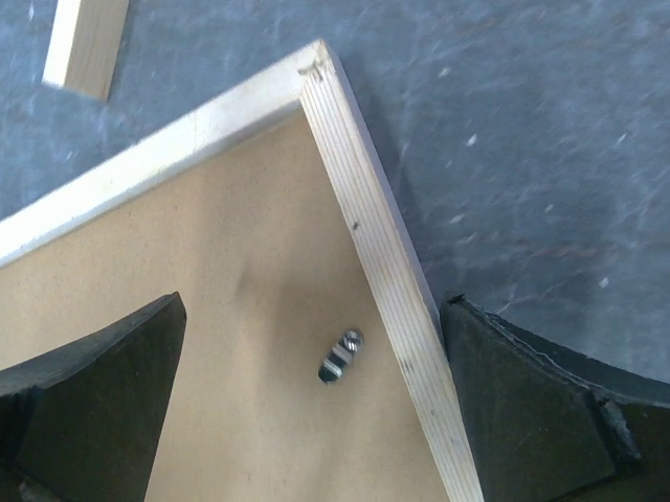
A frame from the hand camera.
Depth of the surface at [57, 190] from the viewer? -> 196 millimetres.
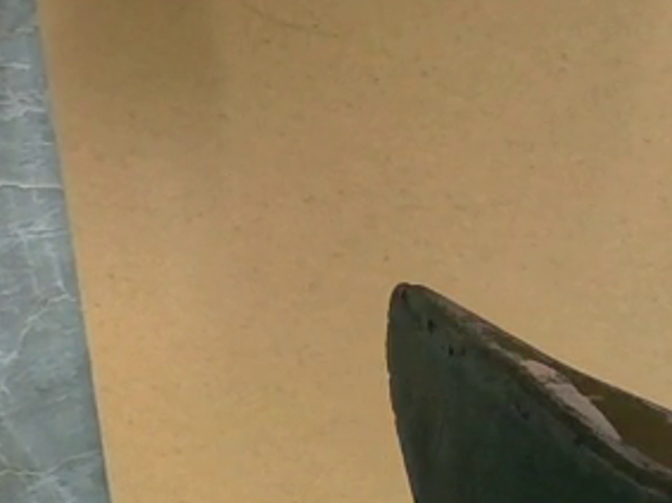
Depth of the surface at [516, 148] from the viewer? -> 217 millimetres.
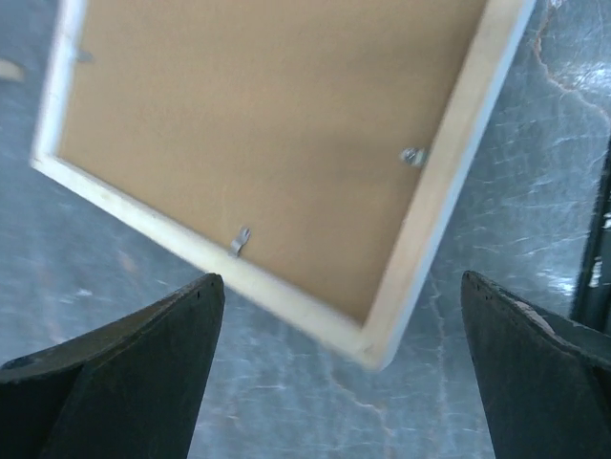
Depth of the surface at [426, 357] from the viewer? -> 269 millimetres.
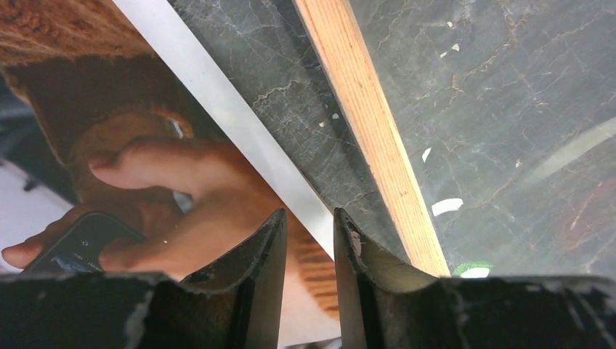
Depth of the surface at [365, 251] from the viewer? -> 92 millimetres.
